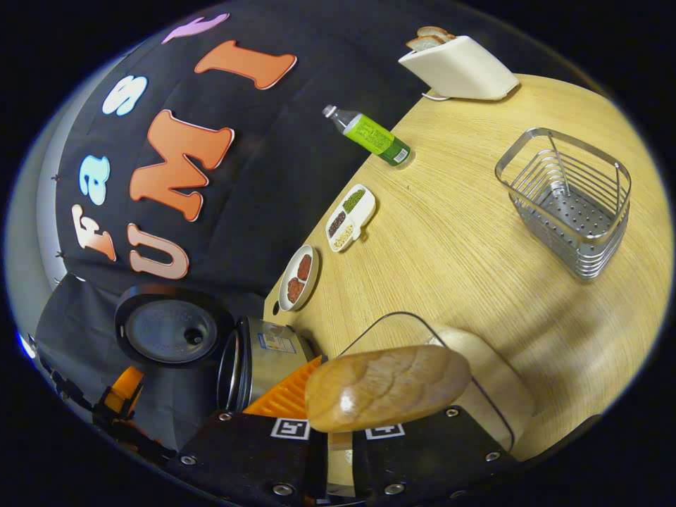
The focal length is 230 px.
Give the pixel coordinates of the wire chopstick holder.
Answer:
[570, 200]

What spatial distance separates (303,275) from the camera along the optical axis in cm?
59.8

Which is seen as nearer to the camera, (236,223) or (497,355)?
(497,355)

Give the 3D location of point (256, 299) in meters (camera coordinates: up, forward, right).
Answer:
(-0.237, 0.959, -0.369)

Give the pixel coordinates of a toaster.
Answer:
[456, 67]

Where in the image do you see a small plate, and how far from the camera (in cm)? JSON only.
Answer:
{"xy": [298, 278], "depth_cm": 64.0}

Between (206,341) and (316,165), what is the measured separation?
0.599 m

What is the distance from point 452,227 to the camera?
0.270 metres

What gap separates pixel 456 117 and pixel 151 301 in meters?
0.687

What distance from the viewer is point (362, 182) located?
566 millimetres

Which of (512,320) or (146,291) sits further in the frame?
(146,291)

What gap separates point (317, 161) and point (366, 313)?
505 mm

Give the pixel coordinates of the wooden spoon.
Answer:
(385, 388)

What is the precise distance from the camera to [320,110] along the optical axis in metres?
0.508

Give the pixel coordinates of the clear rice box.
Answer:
(482, 394)

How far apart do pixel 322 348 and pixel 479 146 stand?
0.497m

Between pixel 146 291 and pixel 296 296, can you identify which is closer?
pixel 146 291

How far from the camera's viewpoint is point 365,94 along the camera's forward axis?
483mm

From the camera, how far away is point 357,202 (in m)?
0.507

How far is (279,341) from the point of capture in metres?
0.328

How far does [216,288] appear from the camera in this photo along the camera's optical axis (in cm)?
85.7

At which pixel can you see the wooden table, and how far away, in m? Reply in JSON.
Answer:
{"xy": [460, 240], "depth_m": 0.253}

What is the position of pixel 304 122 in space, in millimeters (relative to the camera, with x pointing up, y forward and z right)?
(415, 525, -91)
